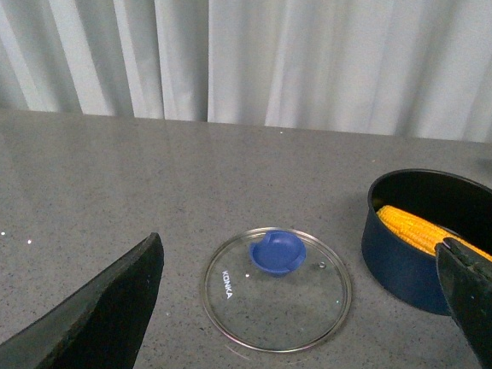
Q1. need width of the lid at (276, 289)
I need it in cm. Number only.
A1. 16.7

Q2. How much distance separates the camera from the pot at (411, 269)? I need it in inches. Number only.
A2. 13.5

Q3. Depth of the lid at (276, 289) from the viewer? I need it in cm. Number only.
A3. 38.1

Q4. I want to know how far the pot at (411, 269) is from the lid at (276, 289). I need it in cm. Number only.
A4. 14.4

